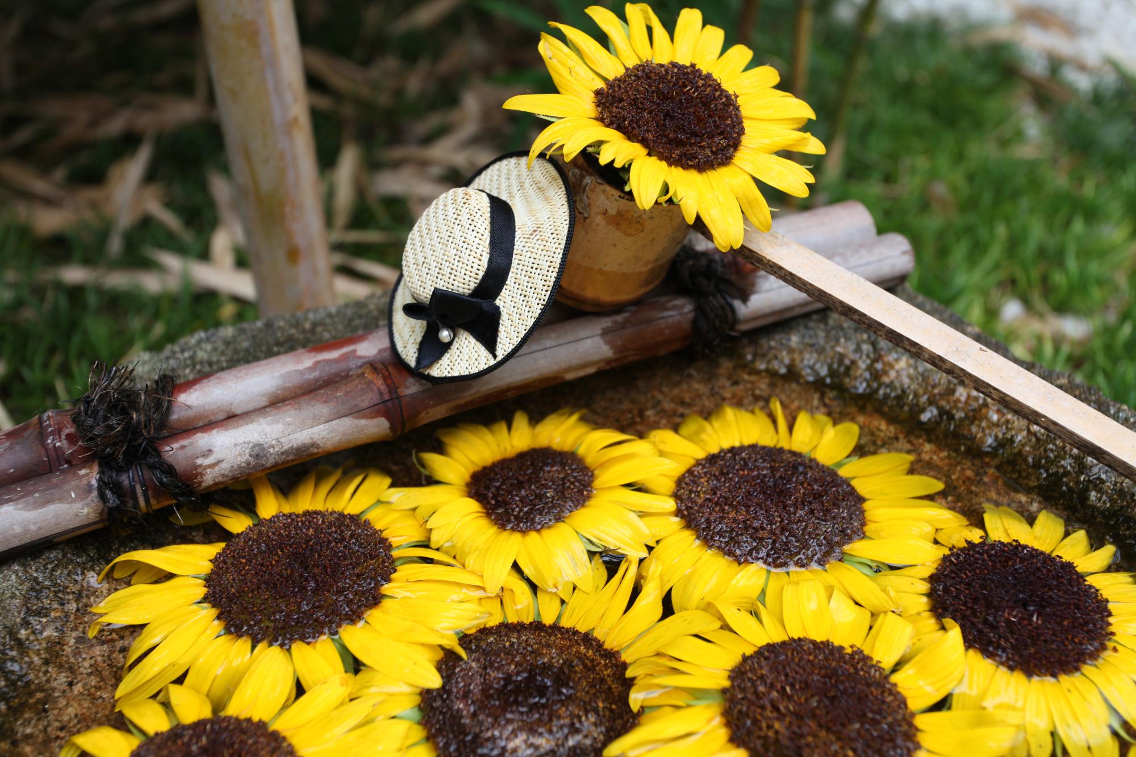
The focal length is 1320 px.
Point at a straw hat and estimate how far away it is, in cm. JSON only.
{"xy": [480, 268], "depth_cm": 47.4}
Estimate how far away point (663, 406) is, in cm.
57.6
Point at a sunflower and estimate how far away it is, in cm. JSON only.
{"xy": [809, 689], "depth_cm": 40.8}
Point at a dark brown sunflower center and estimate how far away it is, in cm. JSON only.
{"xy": [300, 576], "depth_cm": 44.9}
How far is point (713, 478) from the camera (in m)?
0.500
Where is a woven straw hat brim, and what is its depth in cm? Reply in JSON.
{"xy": [523, 277], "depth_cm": 48.0}
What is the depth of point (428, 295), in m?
0.485
